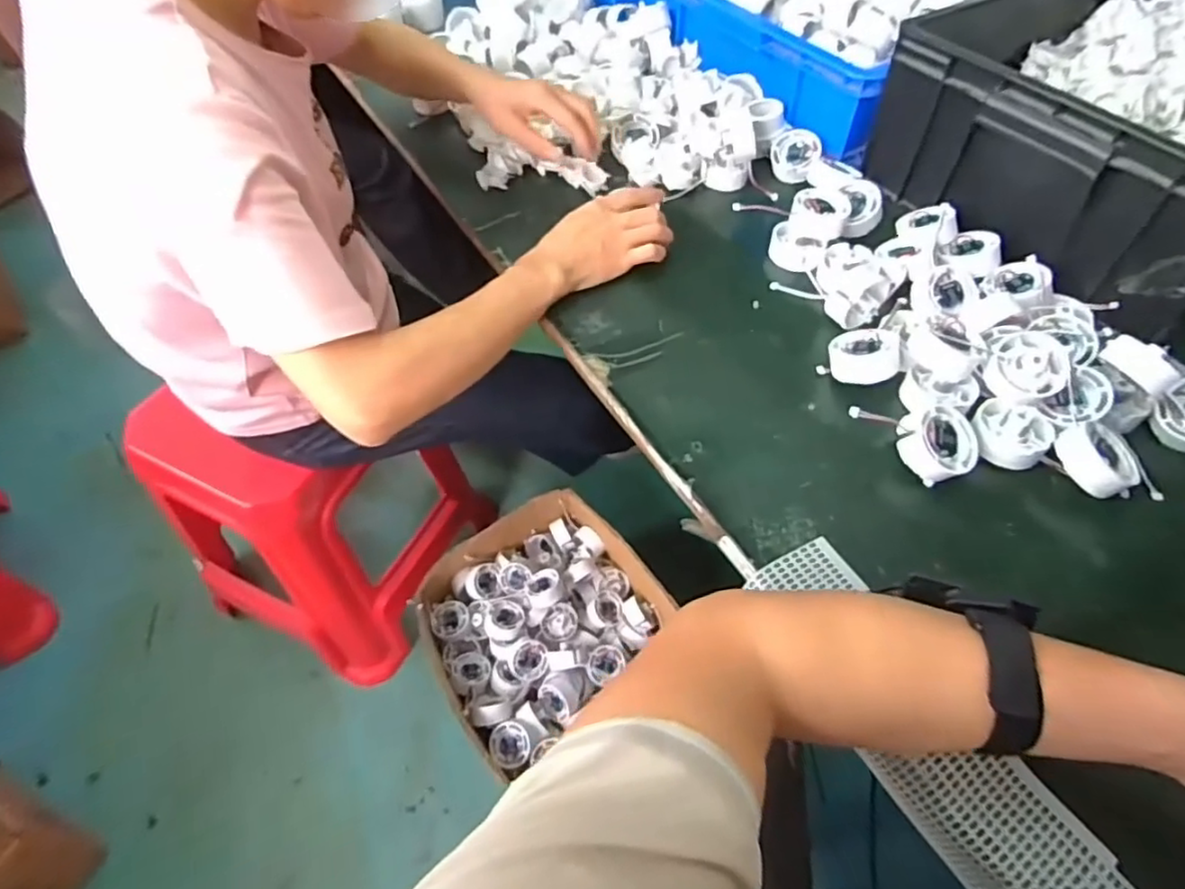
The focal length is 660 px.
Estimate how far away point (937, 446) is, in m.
0.489
